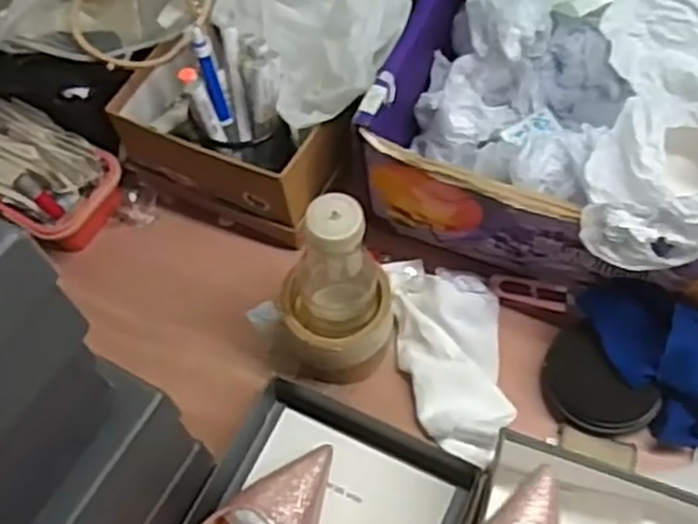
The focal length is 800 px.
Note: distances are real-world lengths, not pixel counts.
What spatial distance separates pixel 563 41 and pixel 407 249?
0.23m

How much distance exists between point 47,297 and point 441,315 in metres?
0.36

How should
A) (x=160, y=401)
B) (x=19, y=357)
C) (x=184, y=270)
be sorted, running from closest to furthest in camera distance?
(x=19, y=357), (x=160, y=401), (x=184, y=270)

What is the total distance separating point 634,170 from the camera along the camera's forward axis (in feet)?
1.81

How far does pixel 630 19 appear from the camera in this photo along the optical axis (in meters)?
0.59

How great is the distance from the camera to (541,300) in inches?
27.06

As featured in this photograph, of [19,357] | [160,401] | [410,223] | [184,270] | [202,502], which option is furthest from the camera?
[184,270]

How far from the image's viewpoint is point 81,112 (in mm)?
718

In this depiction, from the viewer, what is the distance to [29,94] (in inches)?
27.90

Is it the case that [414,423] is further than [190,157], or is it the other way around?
[190,157]

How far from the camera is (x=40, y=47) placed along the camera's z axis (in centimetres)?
68.5

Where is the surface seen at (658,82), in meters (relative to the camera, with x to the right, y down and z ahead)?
(0.232, -0.135, 0.590)

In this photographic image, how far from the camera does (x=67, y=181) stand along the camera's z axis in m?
0.75

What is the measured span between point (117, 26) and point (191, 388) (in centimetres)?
34.8

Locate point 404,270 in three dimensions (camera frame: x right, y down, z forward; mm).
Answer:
(50, 8, 716)

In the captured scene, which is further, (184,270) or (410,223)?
(184,270)

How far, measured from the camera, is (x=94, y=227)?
767mm

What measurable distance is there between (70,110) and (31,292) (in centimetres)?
41.5

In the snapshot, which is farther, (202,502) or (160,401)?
(202,502)

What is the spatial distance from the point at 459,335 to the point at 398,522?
0.16m

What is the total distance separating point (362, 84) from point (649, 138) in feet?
0.73

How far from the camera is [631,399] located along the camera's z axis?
613 millimetres

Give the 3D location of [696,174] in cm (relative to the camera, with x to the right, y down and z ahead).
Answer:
(26.7, -6.8, 60.7)
